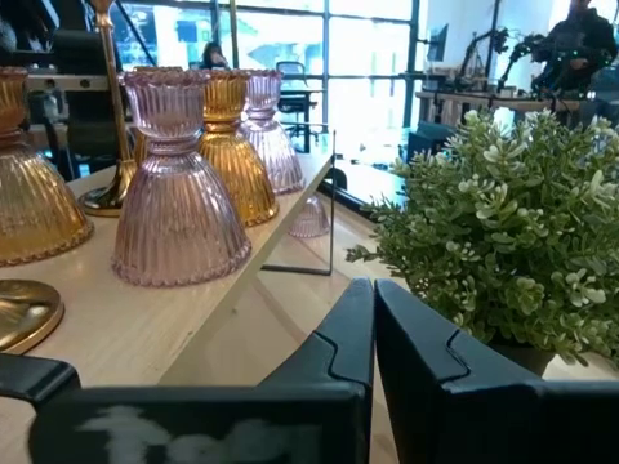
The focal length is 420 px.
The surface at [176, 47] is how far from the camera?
360.8 centimetres
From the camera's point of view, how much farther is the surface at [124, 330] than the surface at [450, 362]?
10.0 centimetres
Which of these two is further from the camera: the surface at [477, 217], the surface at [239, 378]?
the surface at [239, 378]
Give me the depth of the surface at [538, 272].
21.1 centimetres
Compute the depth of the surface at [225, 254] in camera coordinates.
20.7 centimetres
